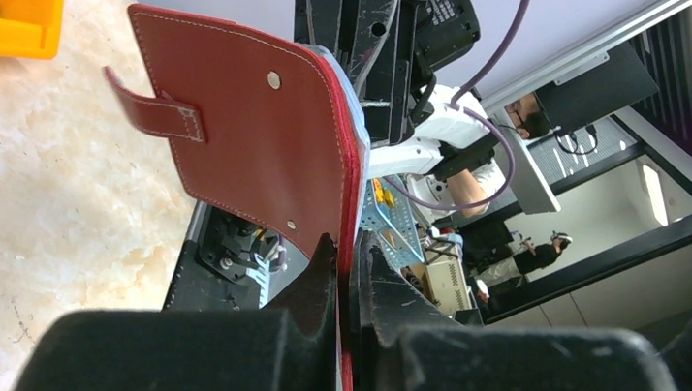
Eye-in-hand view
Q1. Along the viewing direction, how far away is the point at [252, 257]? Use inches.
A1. approximately 20.7 in

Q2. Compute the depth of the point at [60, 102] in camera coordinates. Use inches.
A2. approximately 15.5 in

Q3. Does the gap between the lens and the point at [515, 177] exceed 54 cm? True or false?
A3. true

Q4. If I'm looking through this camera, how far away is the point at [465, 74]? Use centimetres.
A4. approximately 77.5 cm

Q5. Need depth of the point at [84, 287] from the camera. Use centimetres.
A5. approximately 33.1 cm

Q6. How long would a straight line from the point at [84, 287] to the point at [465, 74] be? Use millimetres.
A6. approximately 688 mm

